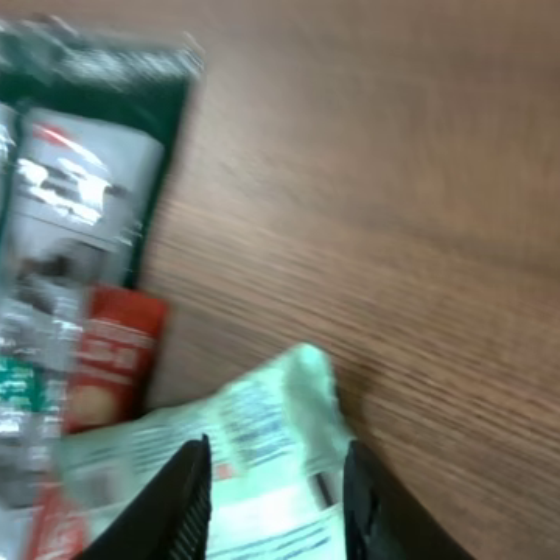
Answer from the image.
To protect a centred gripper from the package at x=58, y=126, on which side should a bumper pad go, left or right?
left
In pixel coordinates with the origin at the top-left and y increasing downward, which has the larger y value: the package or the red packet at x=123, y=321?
the red packet
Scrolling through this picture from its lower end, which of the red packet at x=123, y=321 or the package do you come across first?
the red packet
